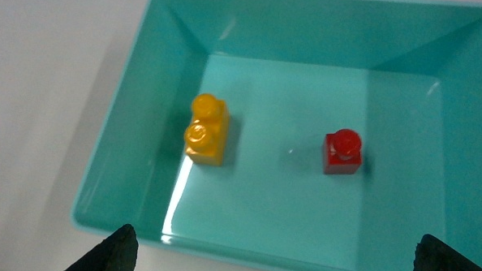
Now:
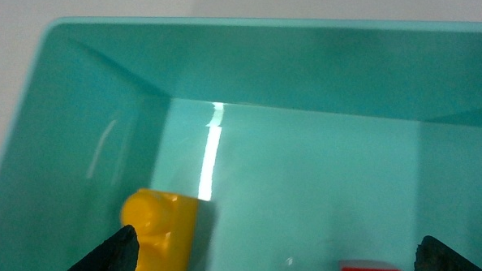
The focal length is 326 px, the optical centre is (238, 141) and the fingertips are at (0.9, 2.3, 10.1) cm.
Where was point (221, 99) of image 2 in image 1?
[241, 55]
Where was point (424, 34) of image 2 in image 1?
[370, 3]
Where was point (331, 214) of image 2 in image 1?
[315, 121]
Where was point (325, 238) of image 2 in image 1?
[312, 134]
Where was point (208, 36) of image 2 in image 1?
[241, 2]
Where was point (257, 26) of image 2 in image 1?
out of view
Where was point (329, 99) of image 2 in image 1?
[311, 52]
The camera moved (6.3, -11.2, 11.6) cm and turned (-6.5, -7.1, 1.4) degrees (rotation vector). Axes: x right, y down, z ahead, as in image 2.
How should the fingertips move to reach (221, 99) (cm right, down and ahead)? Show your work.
Match in image 1: (241, 55)
Lens distortion: small
Corrected for the turn = (241, 55) rotated by (6.5, 7.1, -1.4) degrees = (280, 12)
Disparity in y = 12 − 99 = -87 px
Pixels from centre = 12 − 141 = -129 px
Depth = (focal length × move down − pixels from centre × move ahead) ÷ disparity = (326 × (-11.2) − (-129) × 11.6) ÷ (-87) = (-3651.2 − (-1496.4)) ÷ (-87) = -2154.8 ÷ (-87) = 24.8 cm
Right of the camera = (x − centre x) × depth ÷ focal length = (221 − 238) × 24.8 ÷ 326 = -1.3 cm
Down from the camera = (y − centre y) × depth ÷ focal length = (99 − 141) × 24.8 ÷ 326 = -3.2 cm
Offset = (right, down, depth) − fingertips = (-1.3, -3.2, 24.8) − (0.9, 2.3, 10.1) = (-2.2, -5.5, 14.7) cm
If I closed now, would that point be between the fingertips? no
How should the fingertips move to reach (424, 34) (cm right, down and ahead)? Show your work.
Match in image 1: (370, 3)
Lens distortion: small
Corrected for the turn = (370, 3) rotated by (6.5, 7.1, -1.4) degrees = (425, -58)
Disparity in y = -58 − 34 = -92 px
Pixels from centre = -58 − 141 = -199 px
Depth = (focal length × move down − pixels from centre × move ahead) ÷ disparity = (326 × (-11.2) − (-199) × 11.6) ÷ (-92) = (-3651.2 − (-2308.4)) ÷ (-92) = -1342.8 ÷ (-92) = 14.6 cm
Right of the camera = (x − centre x) × depth ÷ focal length = (424 − 238) × 14.6 ÷ 326 = 8.3 cm
Down from the camera = (y − centre y) × depth ÷ focal length = (34 − 141) × 14.6 ÷ 326 = -4.8 cm
Offset = (right, down, depth) − fingertips = (8.3, -4.8, 14.6) − (0.9, 2.3, 10.1) = (7.4, -7.1, 4.5) cm
If I closed now, would that point be between the fingertips? no
